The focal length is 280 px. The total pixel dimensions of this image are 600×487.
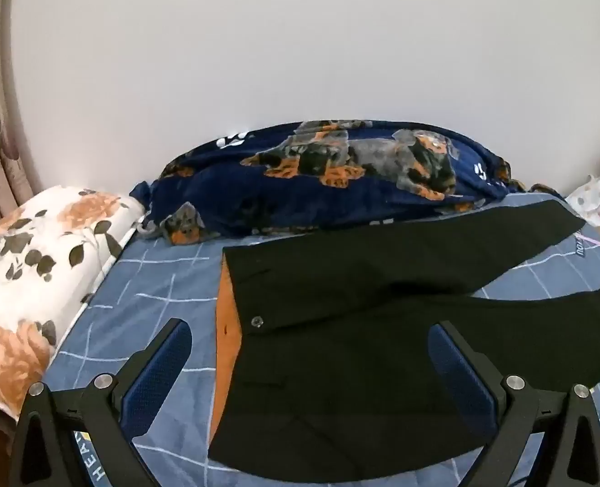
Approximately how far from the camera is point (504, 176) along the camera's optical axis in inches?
24.08

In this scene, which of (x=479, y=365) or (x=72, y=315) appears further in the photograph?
(x=72, y=315)

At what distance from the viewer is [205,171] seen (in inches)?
21.95

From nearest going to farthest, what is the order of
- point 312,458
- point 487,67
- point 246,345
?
point 312,458
point 246,345
point 487,67

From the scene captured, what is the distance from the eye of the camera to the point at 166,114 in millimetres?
570

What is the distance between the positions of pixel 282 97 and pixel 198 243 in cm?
36.3

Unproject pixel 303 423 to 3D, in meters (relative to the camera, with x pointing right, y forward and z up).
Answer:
(0.003, 0.242, -0.183)

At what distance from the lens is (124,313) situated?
39.0 cm

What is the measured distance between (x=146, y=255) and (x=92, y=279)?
0.132 meters

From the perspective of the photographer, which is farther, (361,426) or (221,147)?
(221,147)

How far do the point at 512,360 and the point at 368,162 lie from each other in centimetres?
40.6

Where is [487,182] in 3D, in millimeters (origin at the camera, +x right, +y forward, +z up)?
(464, 570, 151)

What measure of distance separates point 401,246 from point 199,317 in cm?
34.2

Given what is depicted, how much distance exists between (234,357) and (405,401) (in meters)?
0.207

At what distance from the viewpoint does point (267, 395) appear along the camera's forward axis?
0.882 feet

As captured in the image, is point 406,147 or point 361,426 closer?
point 361,426

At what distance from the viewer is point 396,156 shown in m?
0.490

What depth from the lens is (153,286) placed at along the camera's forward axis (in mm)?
441

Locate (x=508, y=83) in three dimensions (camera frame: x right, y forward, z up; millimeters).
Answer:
(545, 489, 420)

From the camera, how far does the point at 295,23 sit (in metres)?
0.462

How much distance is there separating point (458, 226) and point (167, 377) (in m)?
0.542

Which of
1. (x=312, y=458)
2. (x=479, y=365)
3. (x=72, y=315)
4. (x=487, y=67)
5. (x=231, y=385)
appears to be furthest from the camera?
(x=487, y=67)

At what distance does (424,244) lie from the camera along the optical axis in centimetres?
45.5
